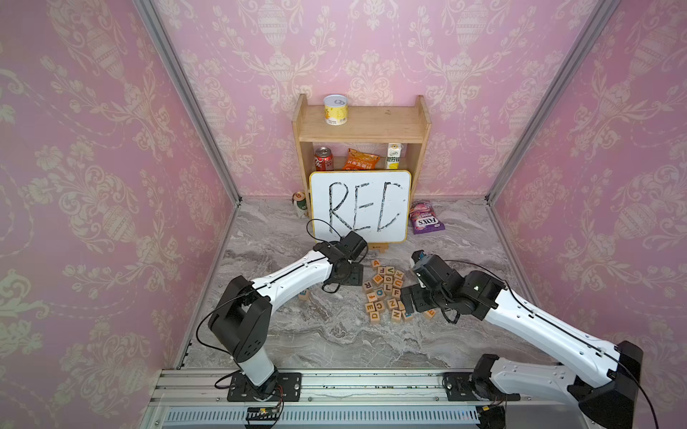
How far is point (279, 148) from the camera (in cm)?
105.9
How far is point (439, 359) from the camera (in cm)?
80.2
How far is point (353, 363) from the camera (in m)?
0.800
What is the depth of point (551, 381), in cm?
50.8
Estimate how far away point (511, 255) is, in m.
1.086
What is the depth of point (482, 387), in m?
0.649
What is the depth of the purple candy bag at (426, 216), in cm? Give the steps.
True size ≈ 15.2 cm
Opposite edges: (422, 199), (429, 232)
Size in pixels = √((429 - 422)² + (232 - 199)²) = 34 px
Focal length ≈ 270 px
Distance from the camera = focal length × true size / size in pixels = 270 × 15.2 / 34 = 120.7 cm
